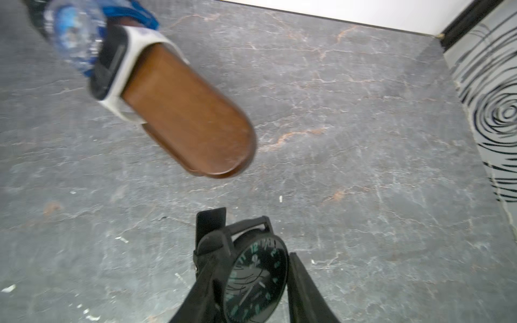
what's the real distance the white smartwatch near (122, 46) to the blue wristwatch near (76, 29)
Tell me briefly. I get 0.033 m.
